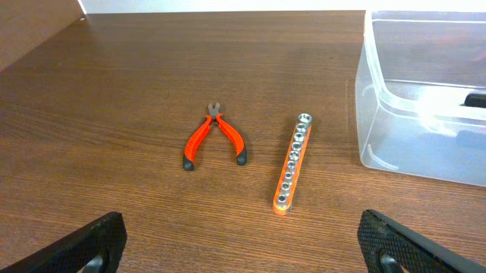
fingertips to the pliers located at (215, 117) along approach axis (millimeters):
229
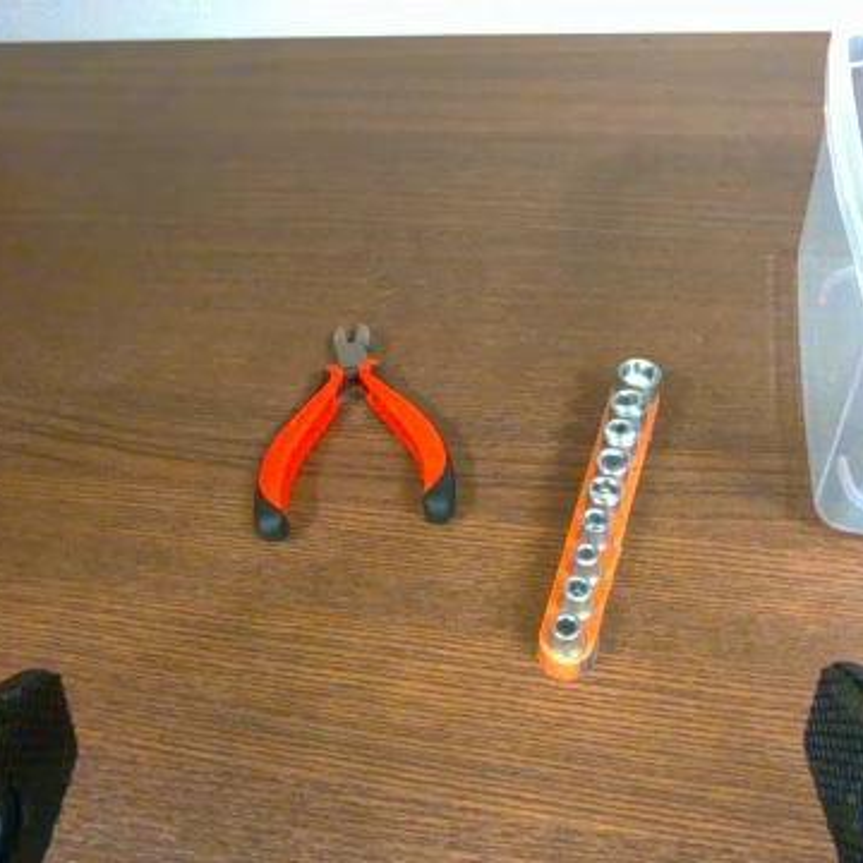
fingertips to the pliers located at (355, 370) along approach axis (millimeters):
228
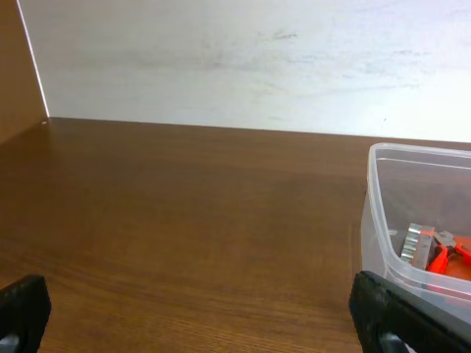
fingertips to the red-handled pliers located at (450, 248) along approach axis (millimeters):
182
